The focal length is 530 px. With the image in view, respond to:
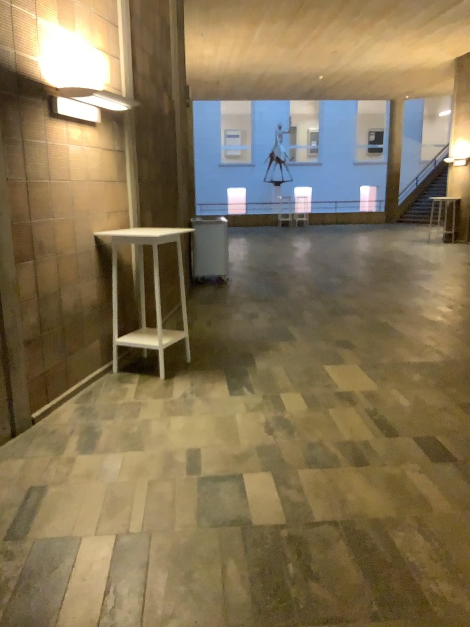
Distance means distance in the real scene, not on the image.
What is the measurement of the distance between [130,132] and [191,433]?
2771mm

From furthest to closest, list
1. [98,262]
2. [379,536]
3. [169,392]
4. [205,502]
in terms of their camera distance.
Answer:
[98,262] → [169,392] → [205,502] → [379,536]

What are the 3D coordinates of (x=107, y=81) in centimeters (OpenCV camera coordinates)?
(-102, -182, 427)

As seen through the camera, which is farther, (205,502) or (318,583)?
(205,502)

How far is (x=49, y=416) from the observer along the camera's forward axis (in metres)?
3.53

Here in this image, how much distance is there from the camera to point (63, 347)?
3.79 meters

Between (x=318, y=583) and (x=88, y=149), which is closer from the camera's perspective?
(x=318, y=583)

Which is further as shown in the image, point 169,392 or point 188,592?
point 169,392

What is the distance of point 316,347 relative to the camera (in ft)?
16.2

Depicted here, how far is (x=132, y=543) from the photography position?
7.49ft

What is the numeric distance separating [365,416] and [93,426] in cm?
178

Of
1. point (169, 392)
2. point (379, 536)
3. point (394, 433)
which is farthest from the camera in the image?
point (169, 392)

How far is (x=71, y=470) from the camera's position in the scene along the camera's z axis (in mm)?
2885

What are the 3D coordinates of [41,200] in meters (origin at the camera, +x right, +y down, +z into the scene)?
(-1.24, -0.68, 3.41)

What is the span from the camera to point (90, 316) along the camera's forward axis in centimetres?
416

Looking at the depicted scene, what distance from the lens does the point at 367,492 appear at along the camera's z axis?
8.70ft

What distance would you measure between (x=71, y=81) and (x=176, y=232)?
1.35 meters

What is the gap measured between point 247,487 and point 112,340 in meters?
2.11

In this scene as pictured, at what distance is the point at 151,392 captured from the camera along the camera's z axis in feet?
13.1

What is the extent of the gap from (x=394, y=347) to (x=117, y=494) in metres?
3.10

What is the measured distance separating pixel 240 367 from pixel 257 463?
157cm

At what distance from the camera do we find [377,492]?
8.69 ft

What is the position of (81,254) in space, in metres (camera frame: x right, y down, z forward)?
(-1.15, -0.39, 3.97)
